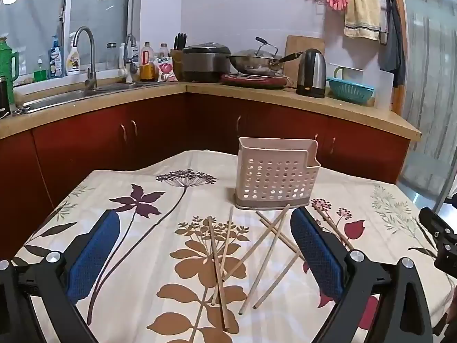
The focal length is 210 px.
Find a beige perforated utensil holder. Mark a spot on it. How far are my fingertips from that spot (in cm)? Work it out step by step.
Where the fingertips would meet: at (203, 207), depth ≈ 13.1 cm
Beige perforated utensil holder: at (276, 170), depth ≈ 41.2 cm
Forward = object depth − fingertip depth = 41.2 − 13.1 = 28.1 cm
Right of the fingertips ≈ 14.7 cm
Down from the fingertips ≈ 0.3 cm
Distance = √(forward² + right² + down²) = √(28.1² + 14.7² + 0.3²) = 31.7 cm
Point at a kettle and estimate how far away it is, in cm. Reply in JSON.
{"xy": [312, 69], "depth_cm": 81.8}
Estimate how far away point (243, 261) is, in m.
0.321
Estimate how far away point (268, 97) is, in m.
0.837
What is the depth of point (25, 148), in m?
0.513
